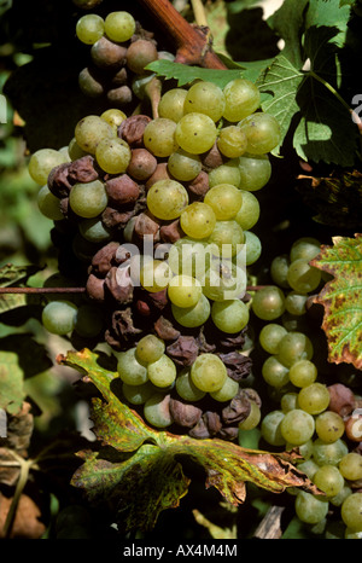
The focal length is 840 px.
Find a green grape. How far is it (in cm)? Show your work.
Pixel: (240, 99)
Edge pixels: (232, 121), (249, 80)
Size in pixels = sqrt((249 - 232)**2 + (121 - 80)**2) = 44 px
Physical size ~ 1.7 cm
Depth = focal length * physical size / size in pixels = 840 * 1.7 / 44 = 32.5 cm
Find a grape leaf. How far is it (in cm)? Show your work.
Pixel: (159, 458)
Edge pixels: (97, 436), (316, 489)
Size in pixels = sqrt((316 - 97)**2 + (489 - 436)**2) = 225 px
Physical size ~ 8.8 cm
Depth = focal length * physical size / size in pixels = 840 * 8.8 / 225 = 32.9 cm
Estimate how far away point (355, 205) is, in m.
0.340
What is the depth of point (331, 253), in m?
0.327
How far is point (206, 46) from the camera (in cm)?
35.1
